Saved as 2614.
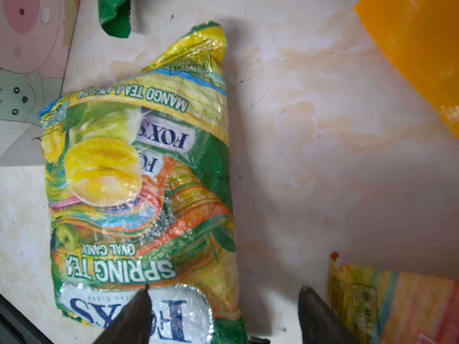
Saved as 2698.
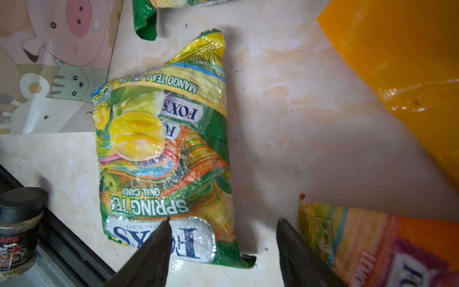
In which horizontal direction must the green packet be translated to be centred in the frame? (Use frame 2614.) right
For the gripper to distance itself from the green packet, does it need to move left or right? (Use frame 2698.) right
